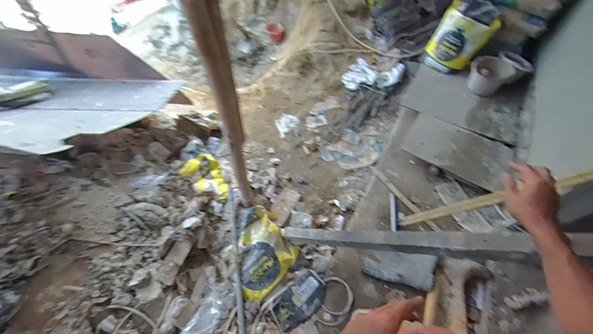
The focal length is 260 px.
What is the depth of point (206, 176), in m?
1.60
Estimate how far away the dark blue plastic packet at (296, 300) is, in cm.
128.6
